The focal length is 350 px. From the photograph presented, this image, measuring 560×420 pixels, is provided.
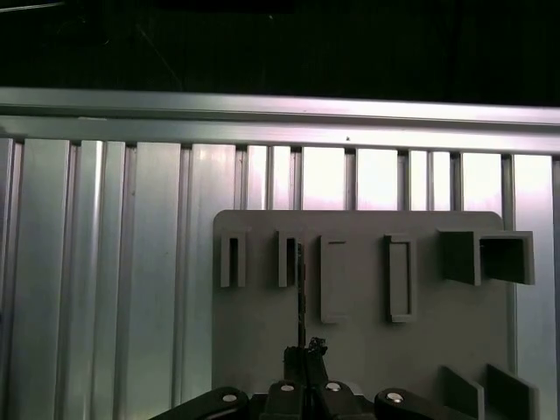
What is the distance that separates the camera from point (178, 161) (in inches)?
9.65

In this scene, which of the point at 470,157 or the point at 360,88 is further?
the point at 360,88

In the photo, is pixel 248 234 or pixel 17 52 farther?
pixel 17 52

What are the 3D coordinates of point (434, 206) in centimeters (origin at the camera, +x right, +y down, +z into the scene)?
(11.2, -0.5, 25.1)

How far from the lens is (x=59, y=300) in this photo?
0.774 ft

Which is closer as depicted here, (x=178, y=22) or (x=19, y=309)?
(x=19, y=309)

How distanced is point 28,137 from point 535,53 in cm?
136.4

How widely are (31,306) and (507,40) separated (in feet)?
4.472

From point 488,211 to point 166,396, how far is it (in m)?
0.263

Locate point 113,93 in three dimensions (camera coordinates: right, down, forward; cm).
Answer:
(-11.9, -8.6, 24.5)

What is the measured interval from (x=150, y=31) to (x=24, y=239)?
3.246 ft

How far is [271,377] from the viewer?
0.235 m

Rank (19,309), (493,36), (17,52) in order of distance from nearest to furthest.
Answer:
(19,309)
(17,52)
(493,36)

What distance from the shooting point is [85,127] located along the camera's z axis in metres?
0.243

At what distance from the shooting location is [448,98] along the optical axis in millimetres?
1059

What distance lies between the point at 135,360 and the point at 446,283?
8.82 inches

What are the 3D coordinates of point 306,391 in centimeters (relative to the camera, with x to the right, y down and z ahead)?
(0.9, 6.3, 12.3)

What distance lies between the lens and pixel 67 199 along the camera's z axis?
24.0 cm

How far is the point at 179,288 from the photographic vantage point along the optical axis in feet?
0.787

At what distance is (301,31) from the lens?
1043mm

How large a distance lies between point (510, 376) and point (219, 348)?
190 mm

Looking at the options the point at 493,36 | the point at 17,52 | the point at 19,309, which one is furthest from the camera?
the point at 493,36

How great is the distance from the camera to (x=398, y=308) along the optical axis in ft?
0.756
